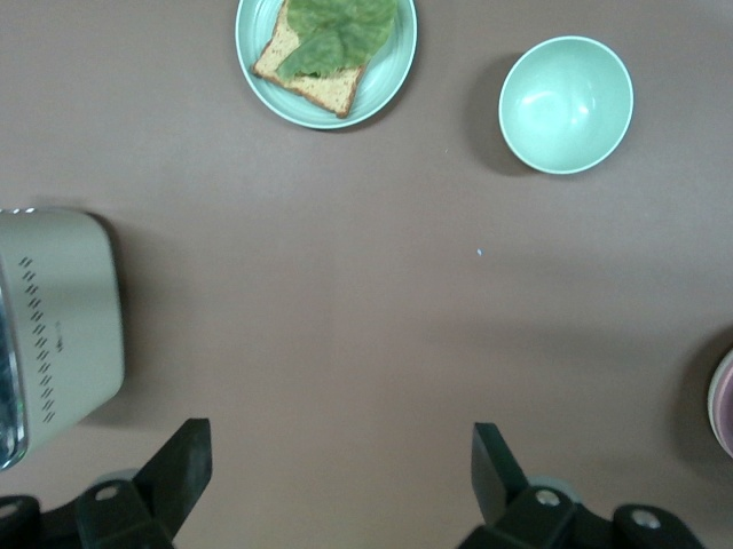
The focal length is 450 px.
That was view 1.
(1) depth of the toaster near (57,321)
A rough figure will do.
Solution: 45 centimetres or so.
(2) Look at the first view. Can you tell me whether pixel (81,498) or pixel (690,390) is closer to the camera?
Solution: pixel (81,498)
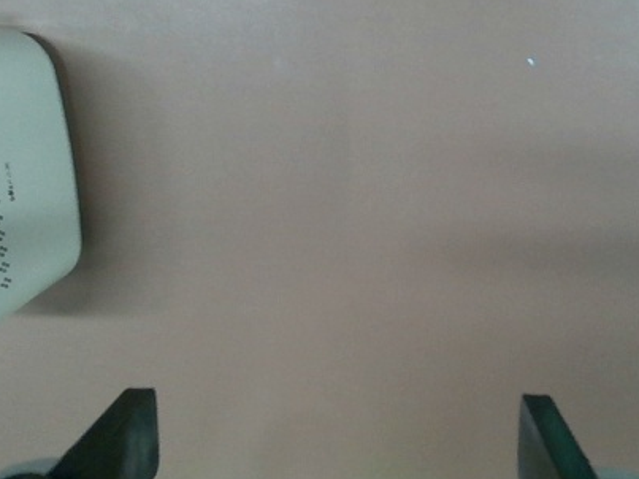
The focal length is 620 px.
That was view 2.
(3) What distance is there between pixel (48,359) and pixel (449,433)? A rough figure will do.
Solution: Just about 44 centimetres.
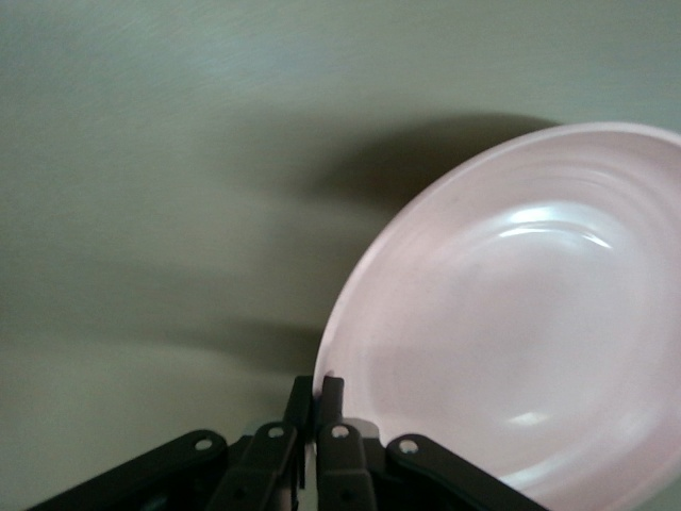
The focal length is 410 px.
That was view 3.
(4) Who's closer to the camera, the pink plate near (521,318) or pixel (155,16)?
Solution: Pretty sure it's pixel (155,16).
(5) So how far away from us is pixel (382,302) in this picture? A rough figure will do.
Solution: 16 centimetres from the camera.
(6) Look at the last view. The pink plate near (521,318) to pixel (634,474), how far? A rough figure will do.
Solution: That's roughly 9 centimetres.
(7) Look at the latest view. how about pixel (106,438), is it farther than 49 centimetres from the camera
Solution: Nope
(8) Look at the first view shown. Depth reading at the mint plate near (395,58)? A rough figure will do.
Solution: Roughly 49 centimetres.
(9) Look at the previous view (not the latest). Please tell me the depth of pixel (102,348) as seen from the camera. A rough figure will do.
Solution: The depth is 69 centimetres.
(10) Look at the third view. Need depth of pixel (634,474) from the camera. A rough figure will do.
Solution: Maybe 19 centimetres.
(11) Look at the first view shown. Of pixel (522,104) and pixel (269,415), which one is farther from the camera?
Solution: It would be pixel (269,415).
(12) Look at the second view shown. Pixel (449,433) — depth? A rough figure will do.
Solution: It's roughly 68 centimetres from the lens.
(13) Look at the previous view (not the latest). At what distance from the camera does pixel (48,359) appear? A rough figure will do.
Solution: Estimated at 70 centimetres.
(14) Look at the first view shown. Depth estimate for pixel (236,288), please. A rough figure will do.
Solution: Pixel (236,288) sits about 56 centimetres away.
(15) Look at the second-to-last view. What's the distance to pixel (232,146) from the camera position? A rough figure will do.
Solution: Its depth is about 61 centimetres.
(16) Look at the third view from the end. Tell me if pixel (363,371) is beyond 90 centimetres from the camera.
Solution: Nope
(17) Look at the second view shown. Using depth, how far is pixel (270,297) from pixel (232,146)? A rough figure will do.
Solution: approx 16 centimetres
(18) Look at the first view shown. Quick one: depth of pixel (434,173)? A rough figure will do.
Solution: Close to 52 centimetres.
